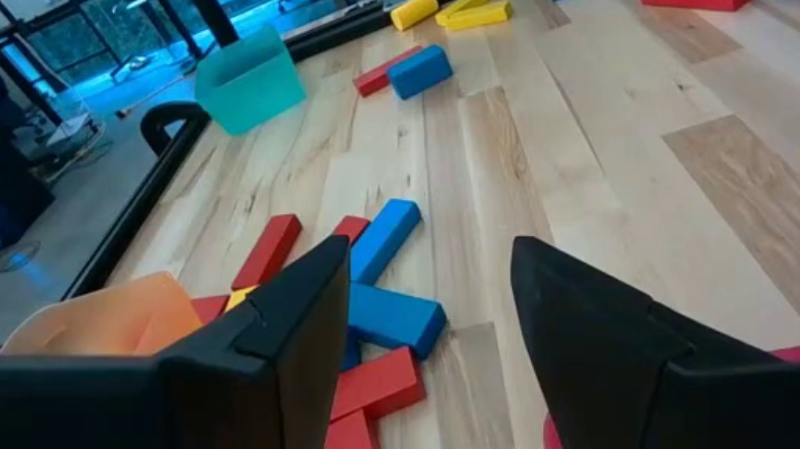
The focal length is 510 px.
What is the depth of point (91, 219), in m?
3.004
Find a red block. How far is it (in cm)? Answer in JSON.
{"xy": [266, 258], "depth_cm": 38.4}
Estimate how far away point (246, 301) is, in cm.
7.4
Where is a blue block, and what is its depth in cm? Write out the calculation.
Location: (395, 321)
Endpoints: (388, 346), (400, 294)
Apparent size = sqrt((400 - 388)**2 + (346 - 294)**2) = 53 px
Actual size ~ 3.0 cm
Distance from the camera = focal length * actual size / apparent size = 510 * 3.0 / 53 = 28.9 cm
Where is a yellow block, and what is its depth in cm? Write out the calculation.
Location: (489, 13)
Endpoints: (449, 21), (510, 9)
Apparent size = sqrt((510 - 449)**2 + (21 - 9)**2) = 62 px
Actual size ~ 7.8 cm
Distance from the camera = focal length * actual size / apparent size = 510 * 7.8 / 62 = 64.2 cm
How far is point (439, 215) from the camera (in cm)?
36.6
